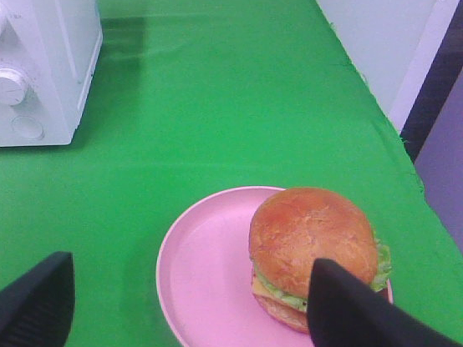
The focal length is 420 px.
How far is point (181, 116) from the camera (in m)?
0.60
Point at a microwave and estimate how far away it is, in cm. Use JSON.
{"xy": [12, 66], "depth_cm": 45.2}
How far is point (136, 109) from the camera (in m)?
0.61
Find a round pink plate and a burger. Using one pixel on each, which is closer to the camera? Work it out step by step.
Round pink plate: pixel (200, 300), depth ≈ 37.9 cm
Burger: pixel (308, 245), depth ≈ 32.1 cm
Depths: 32.1 < 37.9
Closer to the camera: burger
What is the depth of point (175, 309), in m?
0.37
